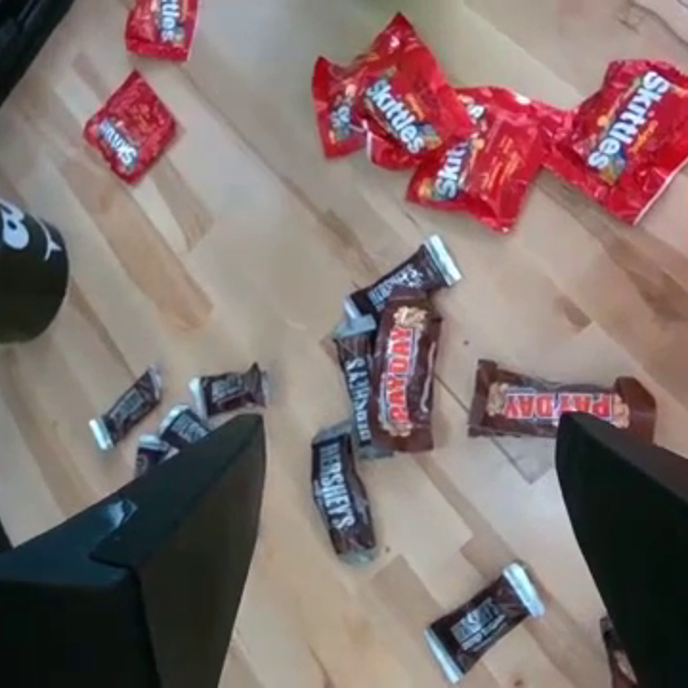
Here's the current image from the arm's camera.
Horizontal move in the image needed to bring the bright red packets to the small black-silver bars: left.
Considering only the image's vertical axis, the way the small black-silver bars lies from the bright red packets is down.
